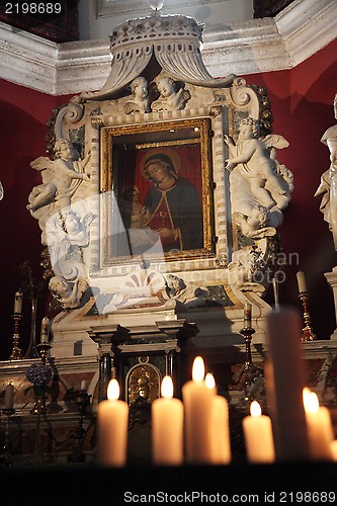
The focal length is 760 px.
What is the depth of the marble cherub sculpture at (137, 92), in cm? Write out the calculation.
Edge pixels: (139, 76), (140, 113)
Actual size ≈ 27.5 cm
Apparent size = √((140 - 139)² + (113 - 76)²) = 37 px
Distance = focal length · actual size / apparent size = 760 · 27.5 / 37 = 564.9 cm
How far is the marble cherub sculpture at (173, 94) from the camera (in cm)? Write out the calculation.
Edge pixels: (152, 102), (187, 102)
Actual size ≈ 26.2 cm
Apparent size = 187 - 152 = 35 px
Distance = focal length · actual size / apparent size = 760 · 26.2 / 35 = 568.9 cm
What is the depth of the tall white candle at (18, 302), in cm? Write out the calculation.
Edge pixels: (19, 290), (17, 315)
Actual size ≈ 17.2 cm
Apparent size = √((19 - 17)² + (315 - 290)²) = 25 px
Distance = focal length · actual size / apparent size = 760 · 17.2 / 25 = 522.9 cm
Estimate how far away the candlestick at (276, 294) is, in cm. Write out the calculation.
Edge pixels: (274, 276), (277, 309)
Actual size ≈ 21.3 cm
Apparent size = √((277 - 274)² + (309 - 276)²) = 33 px
Distance = focal length · actual size / apparent size = 760 · 21.3 / 33 = 490.5 cm
